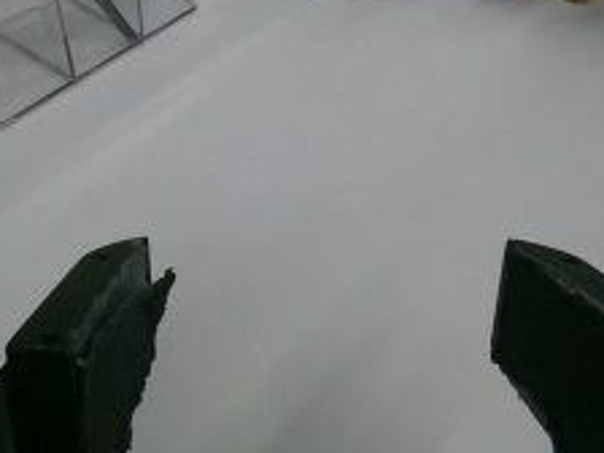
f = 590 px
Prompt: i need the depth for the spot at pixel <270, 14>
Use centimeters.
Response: 30.1 cm

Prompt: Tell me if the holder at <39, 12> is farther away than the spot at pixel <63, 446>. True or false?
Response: True

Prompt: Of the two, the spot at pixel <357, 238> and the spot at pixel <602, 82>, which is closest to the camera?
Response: The spot at pixel <357, 238>

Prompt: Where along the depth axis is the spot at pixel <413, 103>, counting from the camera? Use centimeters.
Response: 27.1 cm

